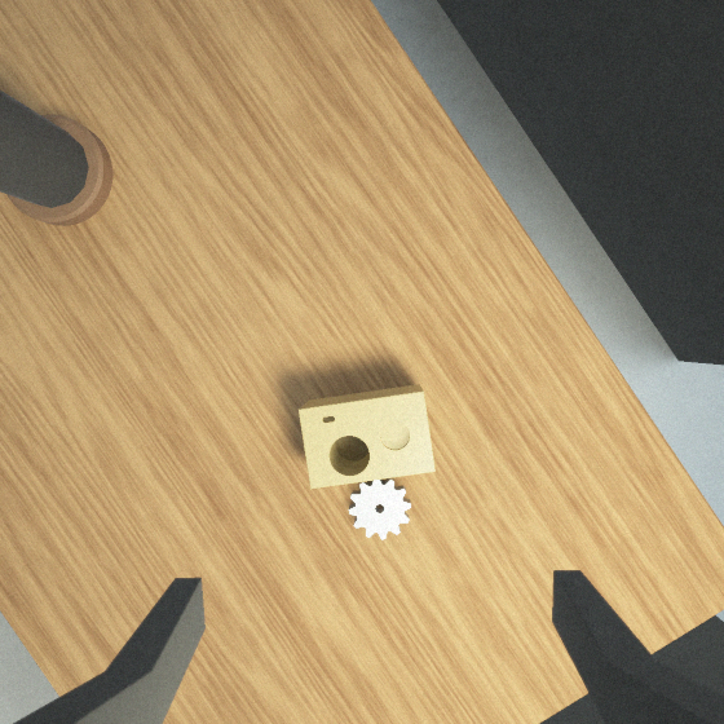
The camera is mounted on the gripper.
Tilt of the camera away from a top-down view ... 4°
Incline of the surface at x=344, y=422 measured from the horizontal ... 0°
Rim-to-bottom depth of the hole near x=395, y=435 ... 0.4 centimetres
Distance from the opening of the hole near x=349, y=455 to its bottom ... 5.5 centimetres
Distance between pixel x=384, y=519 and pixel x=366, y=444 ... 9.1 centimetres
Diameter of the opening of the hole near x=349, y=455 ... 3.1 centimetres
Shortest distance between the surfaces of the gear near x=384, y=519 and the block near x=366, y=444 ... 1.0 centimetres
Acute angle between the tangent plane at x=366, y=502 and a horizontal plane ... 0°
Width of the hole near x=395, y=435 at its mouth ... 2.3 centimetres
